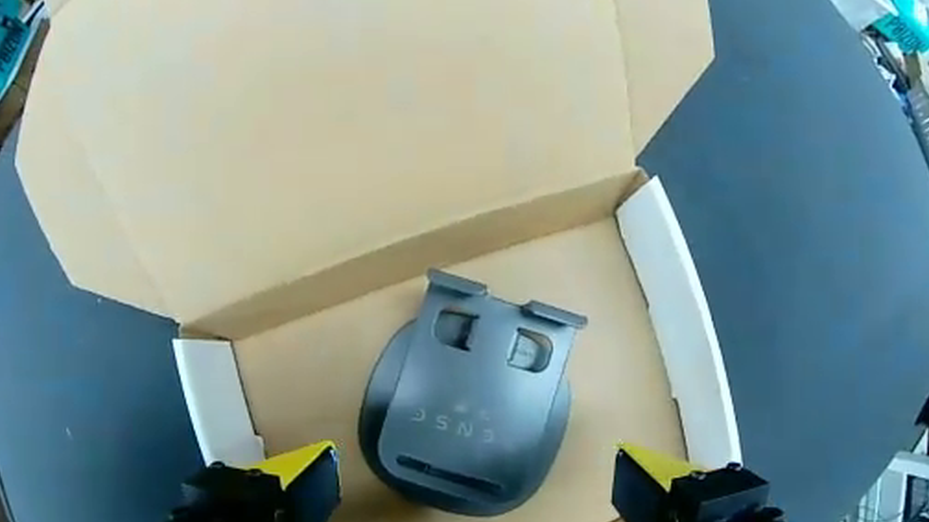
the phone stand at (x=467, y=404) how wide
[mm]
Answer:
82 mm
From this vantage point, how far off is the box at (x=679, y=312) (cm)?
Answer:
13.3 cm, roughly.
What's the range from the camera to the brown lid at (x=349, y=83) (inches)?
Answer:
Around 3.5 in.
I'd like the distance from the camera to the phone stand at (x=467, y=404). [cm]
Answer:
I'd say 13.4 cm.
